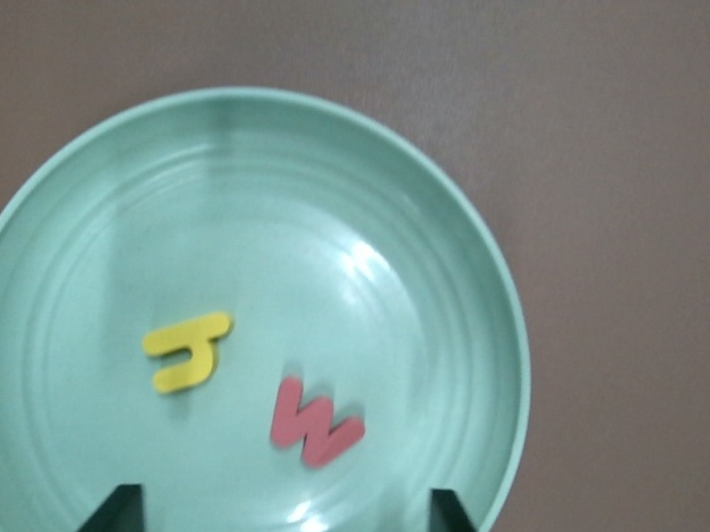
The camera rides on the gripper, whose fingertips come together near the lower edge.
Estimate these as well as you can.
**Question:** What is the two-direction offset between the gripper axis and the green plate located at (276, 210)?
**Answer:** left 0.6 cm / up 10.2 cm

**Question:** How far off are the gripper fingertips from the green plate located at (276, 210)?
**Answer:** 11.0 cm

